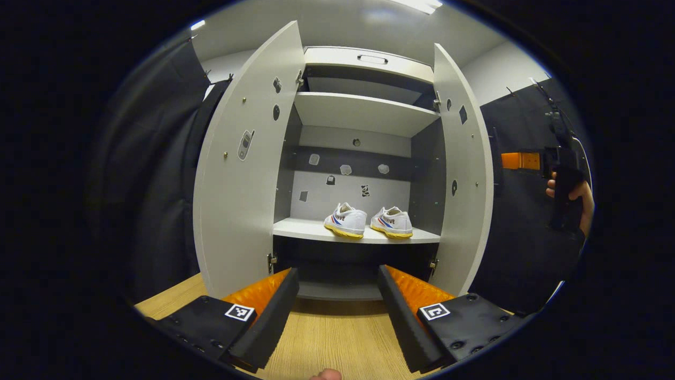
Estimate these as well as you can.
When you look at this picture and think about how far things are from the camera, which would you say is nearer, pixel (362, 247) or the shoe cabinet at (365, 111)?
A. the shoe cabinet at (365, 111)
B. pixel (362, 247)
A

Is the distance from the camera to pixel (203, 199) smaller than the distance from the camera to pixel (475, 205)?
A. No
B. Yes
B

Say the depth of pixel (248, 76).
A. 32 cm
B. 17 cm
B

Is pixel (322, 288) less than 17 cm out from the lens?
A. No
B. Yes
A

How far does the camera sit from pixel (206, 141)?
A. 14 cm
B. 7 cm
A

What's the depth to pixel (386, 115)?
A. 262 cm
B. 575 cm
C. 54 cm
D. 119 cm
C

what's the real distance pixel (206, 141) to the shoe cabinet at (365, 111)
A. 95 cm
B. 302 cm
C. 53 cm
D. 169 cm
C

